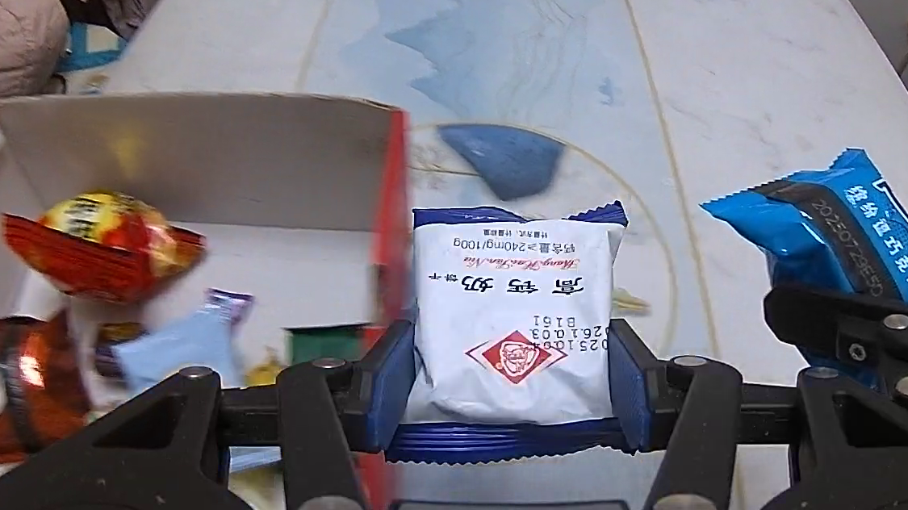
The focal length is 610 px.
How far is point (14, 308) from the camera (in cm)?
29.7
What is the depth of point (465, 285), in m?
0.154
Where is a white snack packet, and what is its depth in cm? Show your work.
Position in the image: (512, 301)
Edges: (417, 317), (607, 327)
Apparent size = √((607 − 417)² + (327 − 317)²) = 190 px
True size ≈ 4.8 cm
Depth = focal length × true size ÷ apparent size = 610 × 4.8 ÷ 190 = 15.4 cm
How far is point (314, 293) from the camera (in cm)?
34.3
